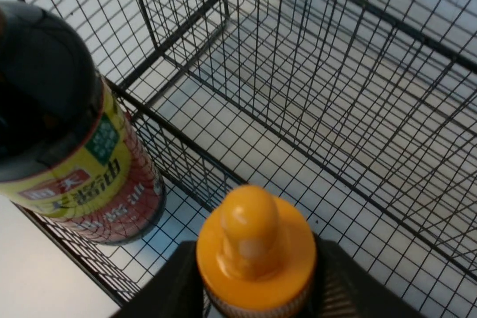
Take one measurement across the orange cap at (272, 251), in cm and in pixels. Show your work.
True size ≈ 2.9 cm
Endpoints: (196, 251), (315, 251)
Size in the image = 315 - 196 = 119 px
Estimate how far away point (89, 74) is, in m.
0.139
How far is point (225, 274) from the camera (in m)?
0.094
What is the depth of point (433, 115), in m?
0.369
